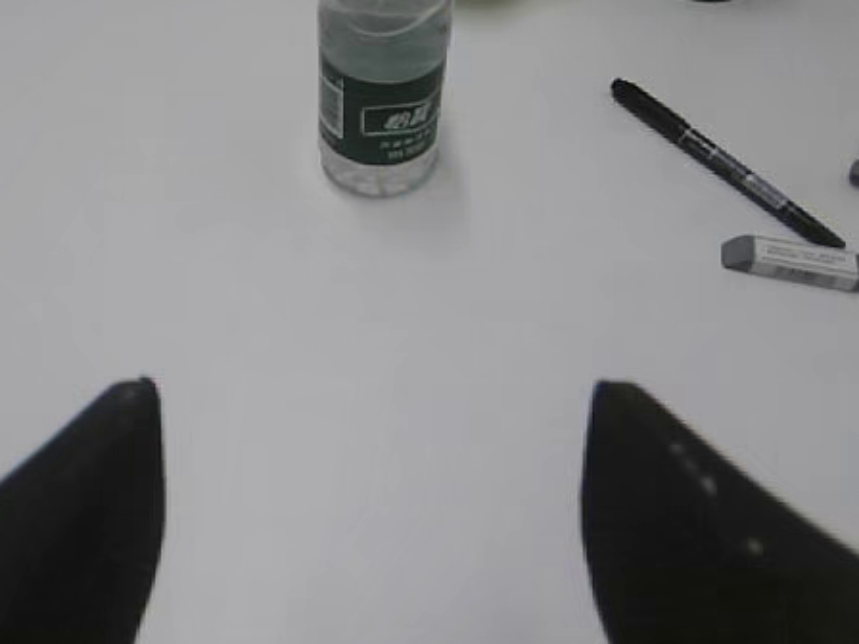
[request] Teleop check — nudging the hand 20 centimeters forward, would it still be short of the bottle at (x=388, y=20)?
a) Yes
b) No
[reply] a
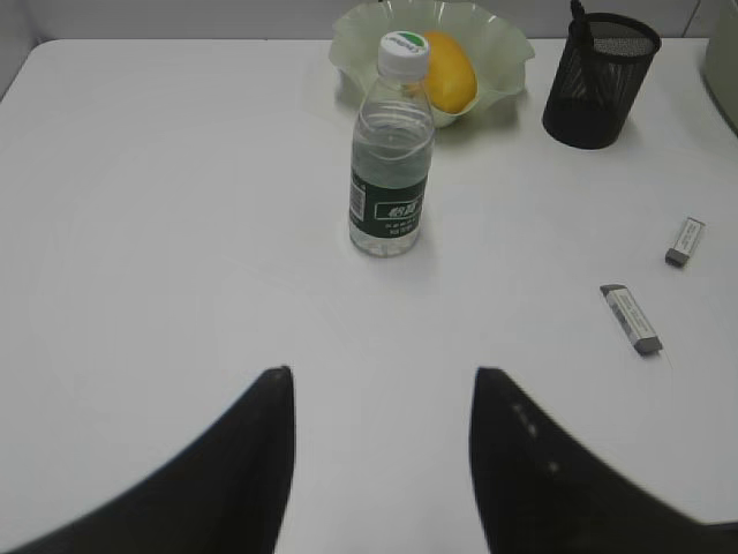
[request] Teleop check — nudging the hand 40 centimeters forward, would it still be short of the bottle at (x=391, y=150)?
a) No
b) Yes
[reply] a
